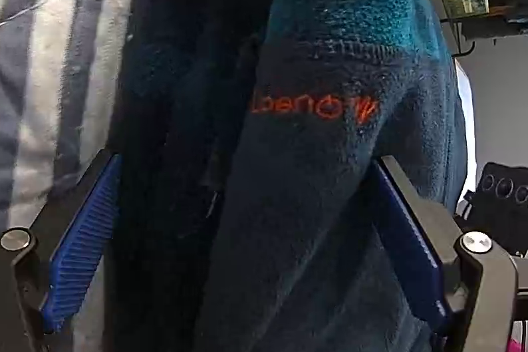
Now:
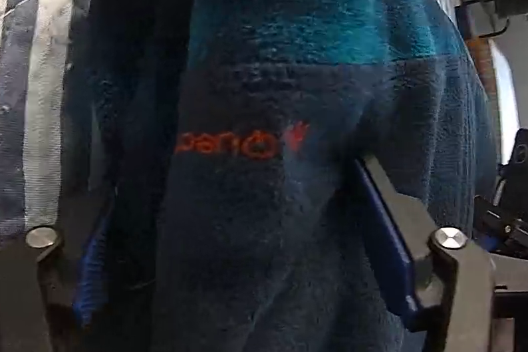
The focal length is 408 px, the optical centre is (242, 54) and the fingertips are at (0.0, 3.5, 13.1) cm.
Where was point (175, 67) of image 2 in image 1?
[231, 46]
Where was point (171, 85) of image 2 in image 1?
[228, 61]
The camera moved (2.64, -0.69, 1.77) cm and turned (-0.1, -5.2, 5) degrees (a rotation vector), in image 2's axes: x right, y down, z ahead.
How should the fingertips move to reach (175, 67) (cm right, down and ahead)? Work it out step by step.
Match in image 1: (231, 46)
Lens distortion: small
Corrected for the turn = (231, 46) rotated by (0.1, 5.2, -5) degrees = (267, 45)
Shift in x = 267 - 175 = 92 px
Pixels from centre = 267 - 242 = 25 px
Depth = (focal length × move right - pixels from centre × move ahead) / shift = (408 × 2.64 - 25 × 1.77) / 92 = (1077.12 - 44.25) / 92 = 1032.87 / 92 = 11.2 cm
Right of the camera = (x - centre x) × depth / focal length = (175 - 242) × 11.2 / 408 = -1.8 cm
Down from the camera = (y - centre y) × depth / focal length = (67 - 54) × 11.2 / 408 = 0.4 cm
Offset = (right, down, depth) - fingertips = (-1.8, 0.4, 11.2) - (0.0, 3.5, 13.1) = (-1.8, -3.1, -1.9) cm
Would closing now pinch that exact spot? no
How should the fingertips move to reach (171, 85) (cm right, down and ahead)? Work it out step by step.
Match in image 1: (228, 61)
Lens distortion: small
Corrected for the turn = (228, 61) rotated by (0.1, 5.2, -5) degrees = (266, 60)
Shift in x = 266 - 171 = 95 px
Pixels from centre = 266 - 242 = 24 px
Depth = (focal length × move right - pixels from centre × move ahead) / shift = (408 × 2.64 - 24 × 1.77) / 95 = (1077.12 - 42.48) / 95 = 1034.64 / 95 = 10.9 cm
Right of the camera = (x - centre x) × depth / focal length = (171 - 242) × 10.9 / 408 = -1.9 cm
Down from the camera = (y - centre y) × depth / focal length = (85 - 54) × 10.9 / 408 = 0.8 cm
Offset = (right, down, depth) - fingertips = (-1.9, 0.8, 10.9) - (0.0, 3.5, 13.1) = (-1.9, -2.7, -2.2) cm
Would closing now pinch that exact spot? no
